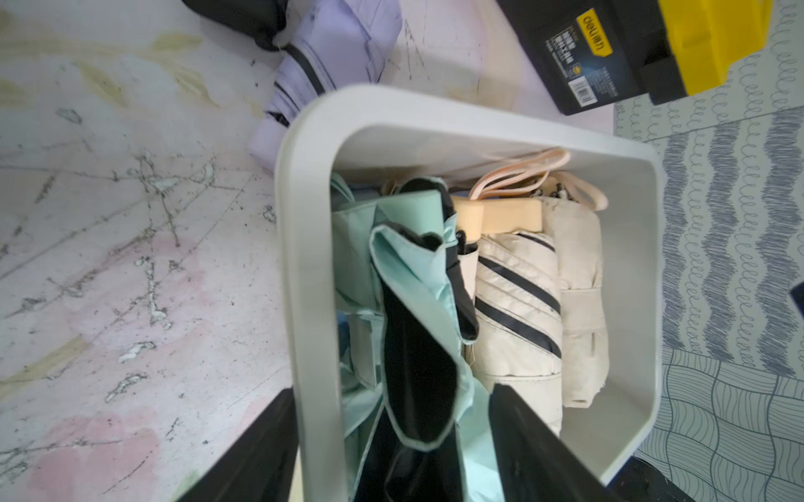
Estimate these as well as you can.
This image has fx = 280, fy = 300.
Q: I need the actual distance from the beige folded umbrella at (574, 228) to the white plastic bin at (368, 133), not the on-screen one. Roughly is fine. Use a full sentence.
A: The distance from the beige folded umbrella at (574, 228) to the white plastic bin at (368, 133) is 18 centimeters.
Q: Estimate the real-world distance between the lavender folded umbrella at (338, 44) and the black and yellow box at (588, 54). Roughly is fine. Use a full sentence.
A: Measured in 3D, the distance from the lavender folded umbrella at (338, 44) to the black and yellow box at (588, 54) is 30 centimeters.
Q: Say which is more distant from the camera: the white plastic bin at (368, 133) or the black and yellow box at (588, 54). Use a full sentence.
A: When the white plastic bin at (368, 133) and the black and yellow box at (588, 54) are compared by camera distance, the farther is the black and yellow box.
